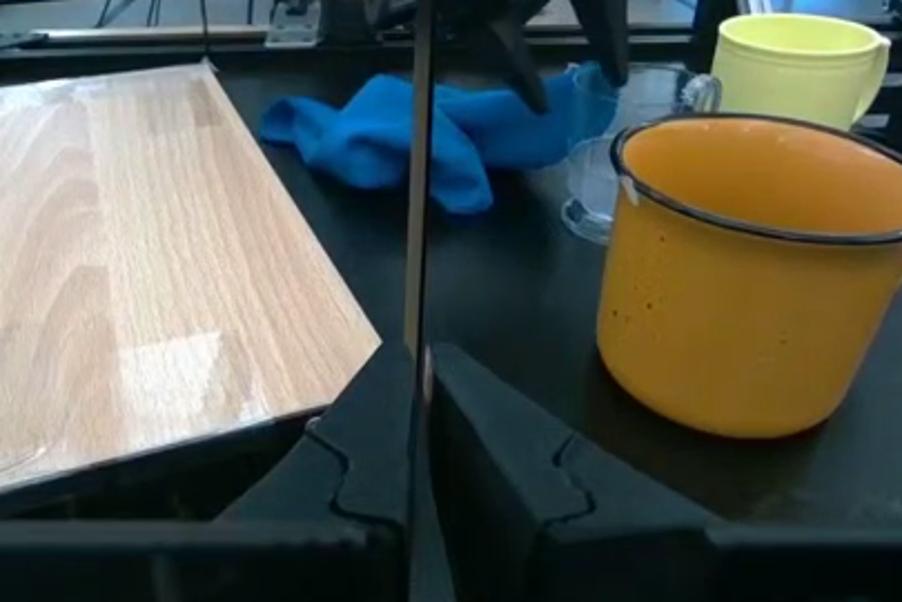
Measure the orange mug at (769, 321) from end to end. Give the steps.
True size: about 13.5 cm
Edges: (759, 436), (787, 120)
Size in the image = sqrt((787 - 759)^2 + (436 - 120)^2) = 317 px
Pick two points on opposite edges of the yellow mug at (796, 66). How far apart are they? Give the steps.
True size: about 10.0 cm
Edges: (716, 55), (883, 80)
Size in the image = sqrt((883 - 716)^2 + (80 - 55)^2) = 169 px
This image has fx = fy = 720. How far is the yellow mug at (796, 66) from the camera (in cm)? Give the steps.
Depth = focal length * true size / size in the image = 720 * 10.0 / 169 = 42.6 cm
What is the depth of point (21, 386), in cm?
25.9
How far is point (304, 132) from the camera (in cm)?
53.0
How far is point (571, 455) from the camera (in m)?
0.07
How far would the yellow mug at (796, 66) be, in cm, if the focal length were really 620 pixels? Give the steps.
Depth = focal length * true size / size in the image = 620 * 10.0 / 169 = 36.7 cm
